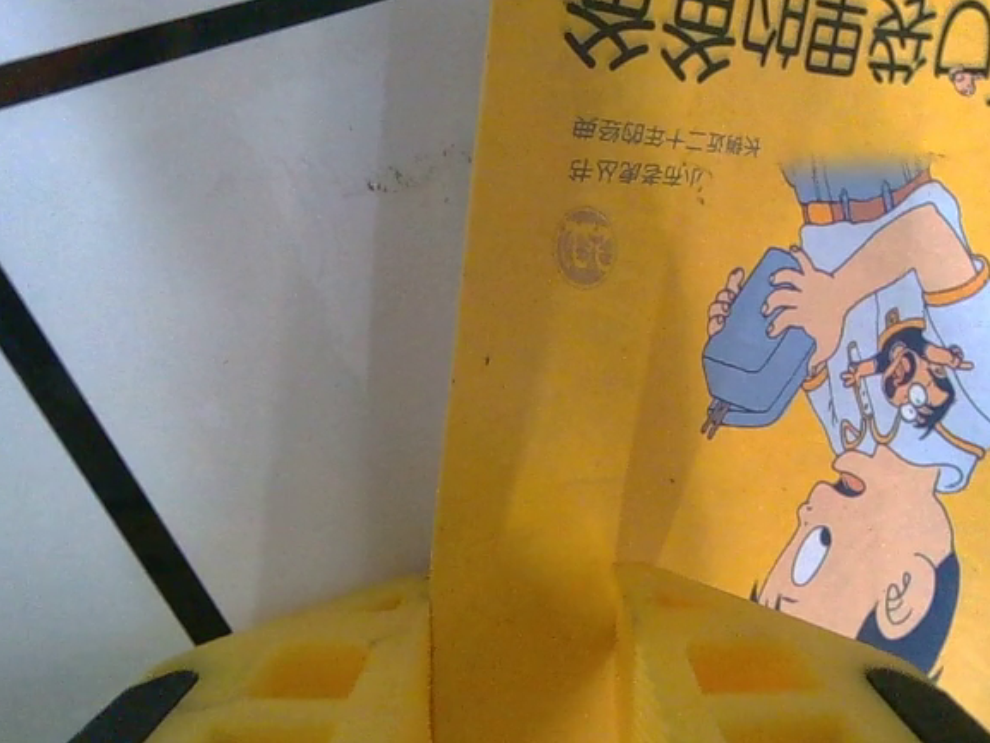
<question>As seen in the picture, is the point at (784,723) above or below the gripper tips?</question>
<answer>below</answer>
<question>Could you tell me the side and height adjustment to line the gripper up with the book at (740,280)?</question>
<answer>right: 30 millimetres, then up: 40 millimetres</answer>
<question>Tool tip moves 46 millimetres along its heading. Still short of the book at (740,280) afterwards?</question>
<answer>no</answer>
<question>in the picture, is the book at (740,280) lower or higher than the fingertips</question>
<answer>higher</answer>
